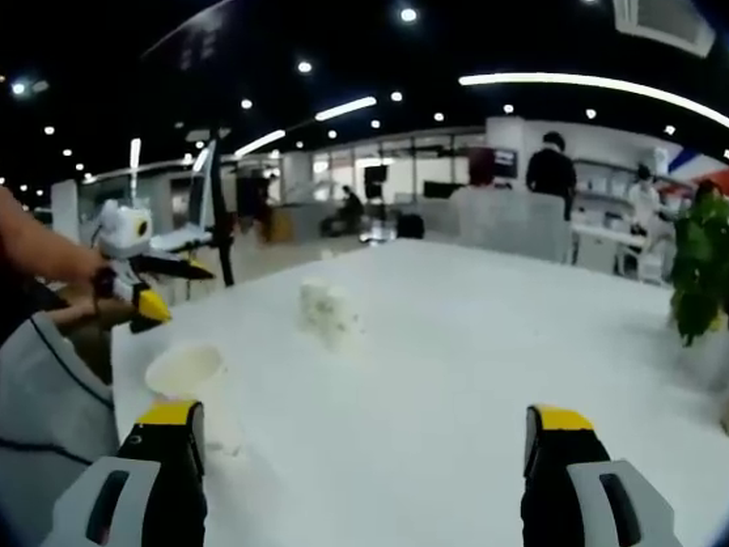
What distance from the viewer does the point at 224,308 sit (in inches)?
21.83

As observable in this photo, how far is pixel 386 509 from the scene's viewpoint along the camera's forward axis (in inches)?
6.17

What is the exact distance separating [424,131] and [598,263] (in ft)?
15.083

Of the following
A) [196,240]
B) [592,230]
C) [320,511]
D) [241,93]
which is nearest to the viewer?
[320,511]

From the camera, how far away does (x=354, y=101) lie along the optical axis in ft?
13.051

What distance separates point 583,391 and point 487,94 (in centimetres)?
502.9

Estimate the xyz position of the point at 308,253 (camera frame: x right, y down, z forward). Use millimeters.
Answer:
(-963, -352, 4694)

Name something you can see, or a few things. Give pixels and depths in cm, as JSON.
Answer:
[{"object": "open-mouthed cup", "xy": [185, 372], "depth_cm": 20.0}]

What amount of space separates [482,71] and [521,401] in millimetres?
4257

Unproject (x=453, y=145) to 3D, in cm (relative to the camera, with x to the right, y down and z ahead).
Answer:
(185.1, -267.8, 515.4)

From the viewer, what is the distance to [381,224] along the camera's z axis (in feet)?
19.022

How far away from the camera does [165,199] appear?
189.56 inches

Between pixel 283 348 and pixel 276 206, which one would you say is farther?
pixel 276 206

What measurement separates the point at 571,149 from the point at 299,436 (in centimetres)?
531.9

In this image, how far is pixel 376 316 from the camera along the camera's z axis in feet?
1.679

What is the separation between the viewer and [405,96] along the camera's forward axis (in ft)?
13.294

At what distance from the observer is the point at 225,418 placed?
0.183 m

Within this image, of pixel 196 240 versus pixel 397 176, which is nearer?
pixel 196 240
